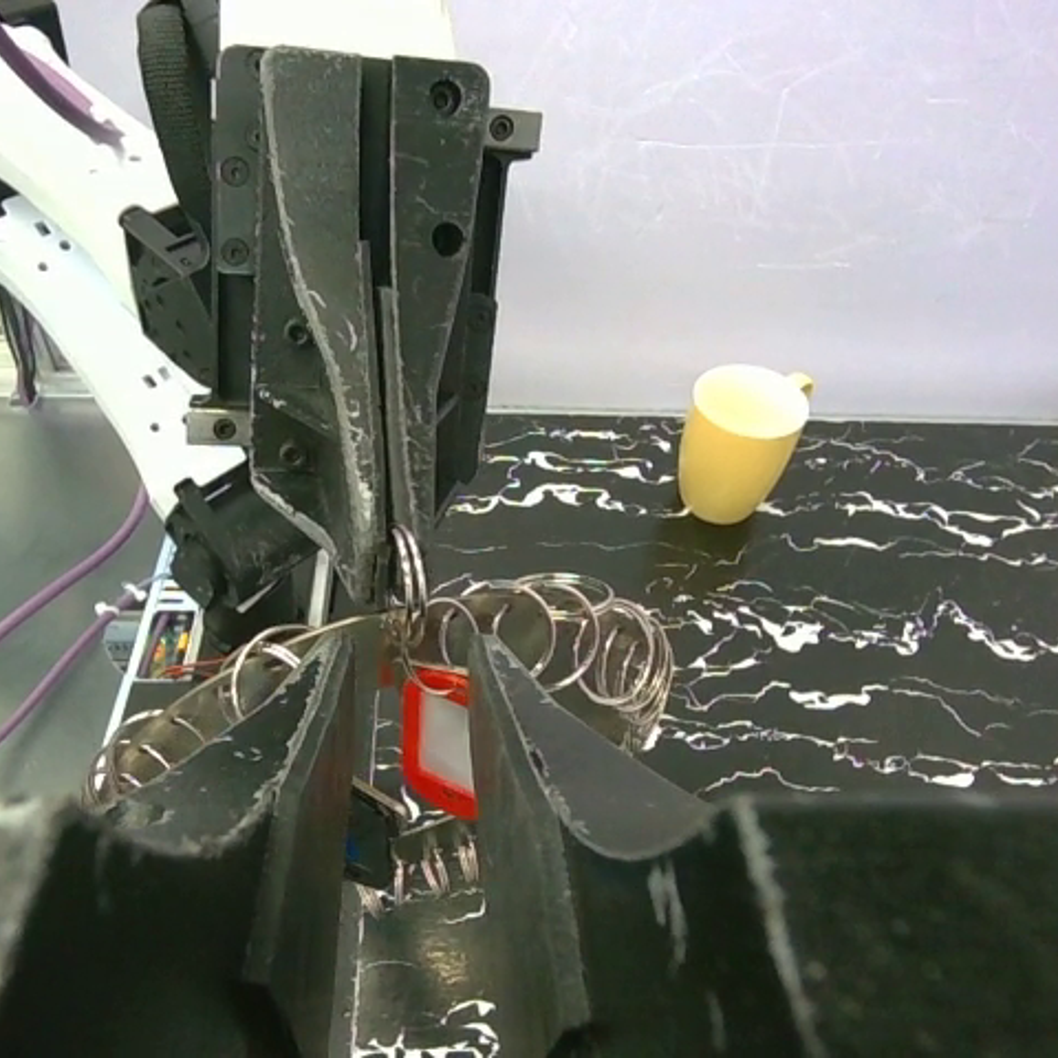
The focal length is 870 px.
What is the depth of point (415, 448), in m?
0.16
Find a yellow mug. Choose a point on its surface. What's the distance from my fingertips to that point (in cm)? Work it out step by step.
Where the fingertips would meet: pixel (410, 651), depth ≈ 14.9 cm
Yellow mug: pixel (748, 417), depth ≈ 61.4 cm
Ahead = object depth − fingertip depth = 61.4 − 14.9 = 46.5 cm
Right of the fingertips ≈ 23.5 cm
Down from the fingertips ≈ -10.5 cm
Distance = √(ahead² + right² + down²) = √(46.5² + 23.5² + (-10.5)²) = 53.1 cm
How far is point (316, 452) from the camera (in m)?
0.21
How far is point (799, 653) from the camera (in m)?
0.59
